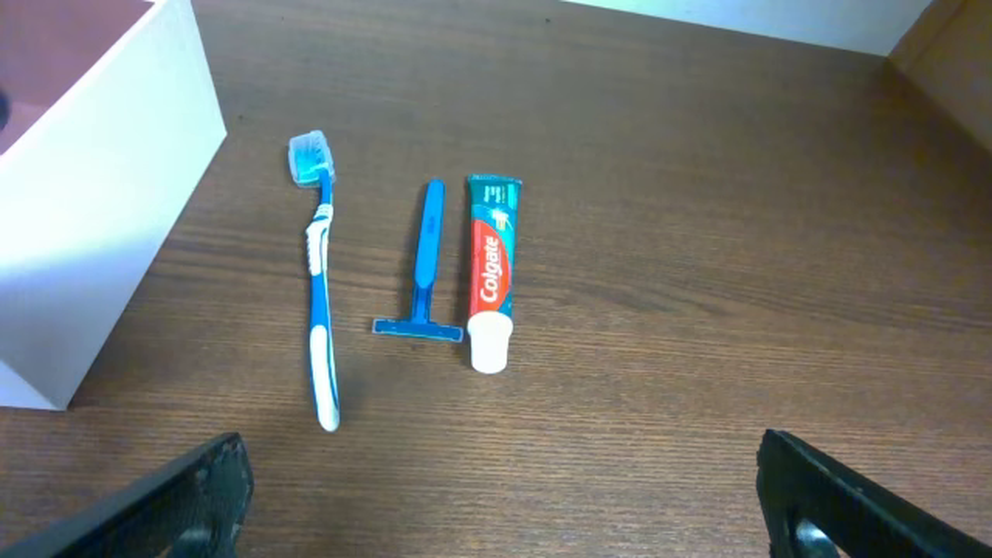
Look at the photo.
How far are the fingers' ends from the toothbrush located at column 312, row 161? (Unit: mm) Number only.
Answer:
258
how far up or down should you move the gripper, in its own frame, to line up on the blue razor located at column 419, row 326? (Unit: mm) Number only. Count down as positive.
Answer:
56
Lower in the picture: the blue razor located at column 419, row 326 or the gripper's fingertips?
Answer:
the gripper's fingertips
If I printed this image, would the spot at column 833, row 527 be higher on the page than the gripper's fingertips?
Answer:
no
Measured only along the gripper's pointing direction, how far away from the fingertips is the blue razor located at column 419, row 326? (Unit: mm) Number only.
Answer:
147
